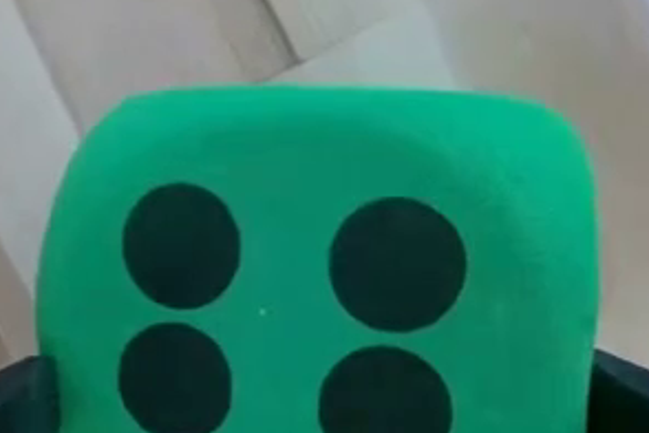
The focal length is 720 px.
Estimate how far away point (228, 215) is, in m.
0.093
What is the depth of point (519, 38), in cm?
16.3
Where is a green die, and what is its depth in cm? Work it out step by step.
Position in the image: (318, 277)
Opposite edges: (59, 362), (588, 374)
Span in pixels = sqrt((588 - 59)^2 + (374 - 362)^2) = 529 px
Real span: about 7.1 cm
Depth = focal length * real span / span in pixels = 720 * 7.1 / 529 = 9.7 cm
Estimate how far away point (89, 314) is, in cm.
9.9
